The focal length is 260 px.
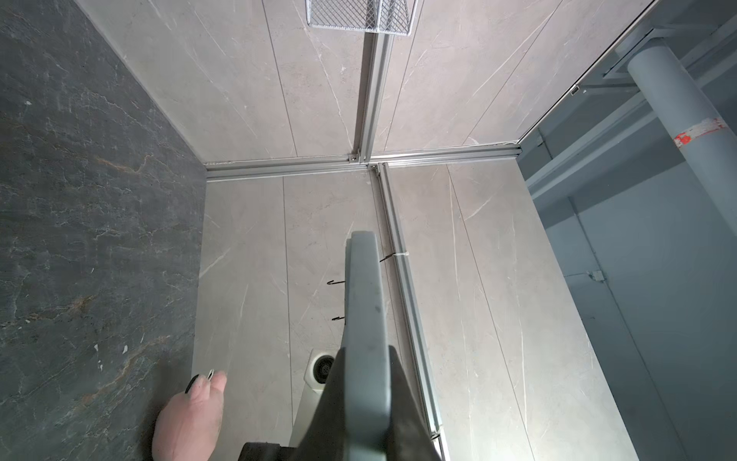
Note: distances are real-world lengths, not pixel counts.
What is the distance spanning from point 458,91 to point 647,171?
2620 millimetres

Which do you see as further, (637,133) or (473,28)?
(637,133)

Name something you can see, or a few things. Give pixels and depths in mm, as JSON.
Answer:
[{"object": "phone case", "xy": [365, 319], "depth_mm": 77}]

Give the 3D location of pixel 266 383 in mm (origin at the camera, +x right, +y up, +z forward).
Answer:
(-221, -334, 559)

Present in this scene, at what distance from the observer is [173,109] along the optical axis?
0.52 metres

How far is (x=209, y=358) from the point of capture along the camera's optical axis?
560 mm

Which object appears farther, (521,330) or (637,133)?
(637,133)

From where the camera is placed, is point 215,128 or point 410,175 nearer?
point 215,128

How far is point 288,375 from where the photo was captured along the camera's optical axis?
0.57 metres

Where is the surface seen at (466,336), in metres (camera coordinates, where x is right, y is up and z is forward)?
(0.244, -0.274, 0.641)

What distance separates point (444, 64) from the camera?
1.742 feet

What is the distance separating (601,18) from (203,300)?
100.1 cm

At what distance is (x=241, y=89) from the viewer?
1.670 feet

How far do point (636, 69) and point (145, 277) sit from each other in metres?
2.31

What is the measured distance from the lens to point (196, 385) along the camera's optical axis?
0.40 meters

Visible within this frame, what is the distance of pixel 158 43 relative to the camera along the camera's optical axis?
1.341ft

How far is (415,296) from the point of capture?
661mm

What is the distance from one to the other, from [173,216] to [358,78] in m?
0.44
